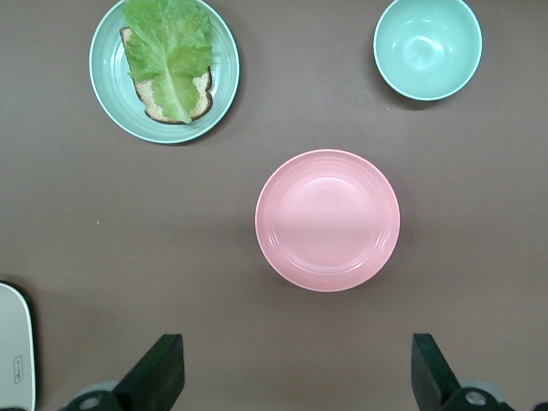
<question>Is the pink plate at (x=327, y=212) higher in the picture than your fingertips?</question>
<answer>yes</answer>
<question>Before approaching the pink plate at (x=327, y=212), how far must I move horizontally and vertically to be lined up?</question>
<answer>right by 0.6 in, up by 0.2 in</answer>
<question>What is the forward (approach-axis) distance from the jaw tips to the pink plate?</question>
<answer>approx. 15.4 in</answer>
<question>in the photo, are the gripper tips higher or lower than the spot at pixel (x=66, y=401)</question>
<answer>higher</answer>
